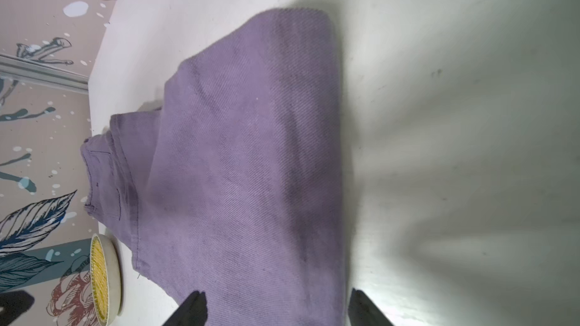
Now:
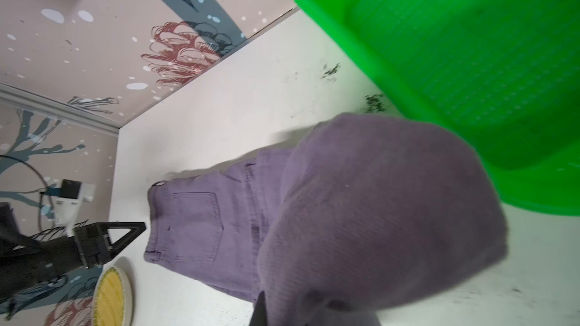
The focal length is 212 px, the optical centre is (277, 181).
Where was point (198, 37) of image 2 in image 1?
out of view
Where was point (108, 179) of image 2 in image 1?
hidden
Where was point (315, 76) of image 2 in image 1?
out of view
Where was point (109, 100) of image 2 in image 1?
[58, 42]
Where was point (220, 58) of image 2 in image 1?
out of view
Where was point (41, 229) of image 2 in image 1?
[24, 204]
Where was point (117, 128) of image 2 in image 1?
[85, 83]
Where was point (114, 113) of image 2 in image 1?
[75, 63]
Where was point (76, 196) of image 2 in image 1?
moved
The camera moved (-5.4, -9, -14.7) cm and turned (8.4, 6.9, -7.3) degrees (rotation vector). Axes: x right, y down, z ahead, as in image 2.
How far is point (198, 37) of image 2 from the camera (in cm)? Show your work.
Match in image 1: out of view, so can't triangulate
Depth ≈ 47.7 cm
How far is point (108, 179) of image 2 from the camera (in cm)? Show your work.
Match in image 1: hidden, so can't triangulate
Depth ≈ 77.1 cm
